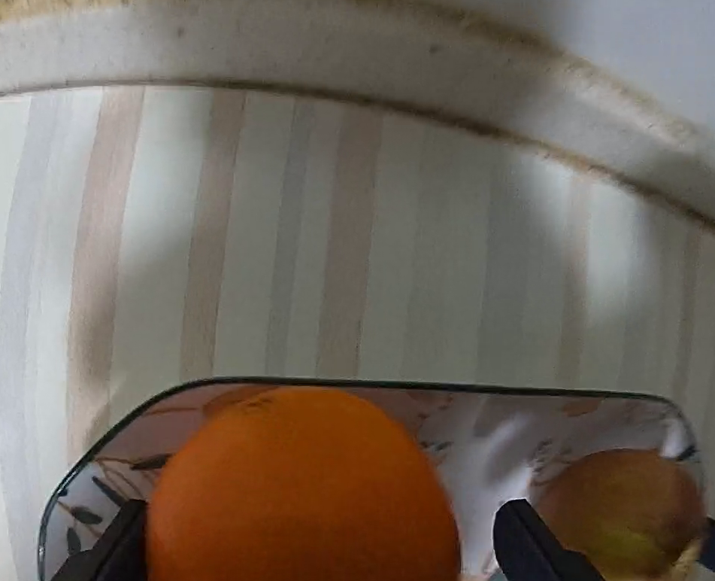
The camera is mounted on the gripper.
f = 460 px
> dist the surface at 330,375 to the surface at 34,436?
about 108 millimetres
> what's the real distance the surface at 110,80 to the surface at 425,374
about 147 millimetres
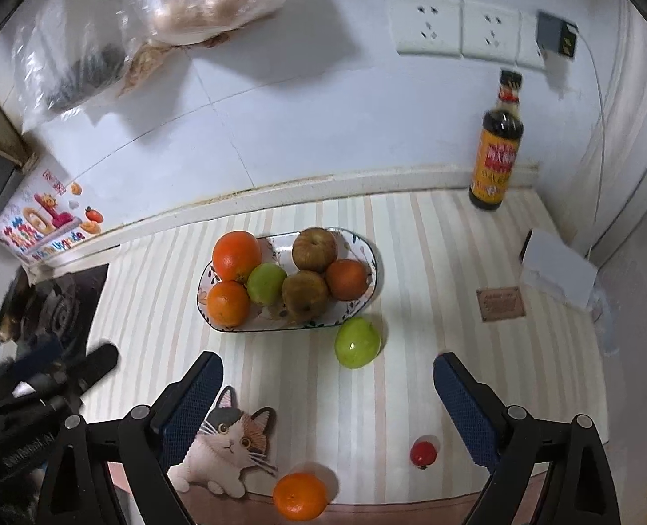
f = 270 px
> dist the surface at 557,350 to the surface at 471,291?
about 163 millimetres
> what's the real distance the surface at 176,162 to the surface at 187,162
about 21 millimetres
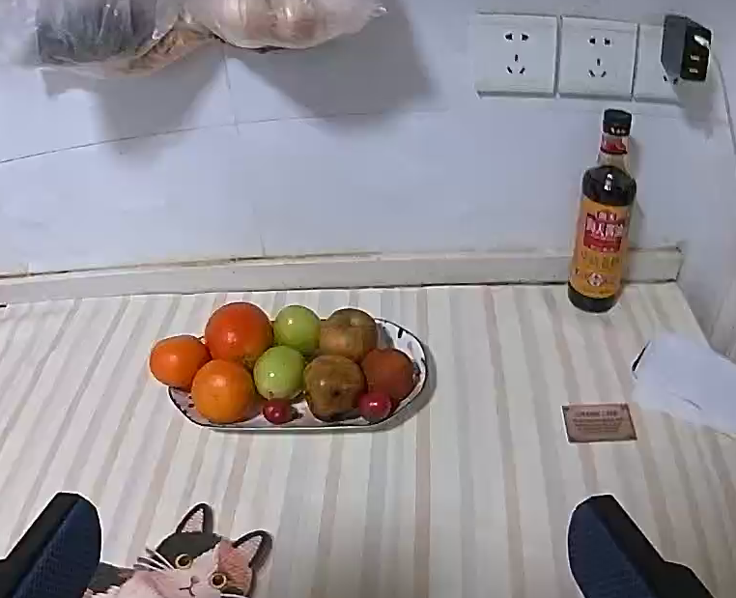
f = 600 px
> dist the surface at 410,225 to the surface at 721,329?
about 416 millimetres
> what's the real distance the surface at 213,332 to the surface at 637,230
about 526 millimetres
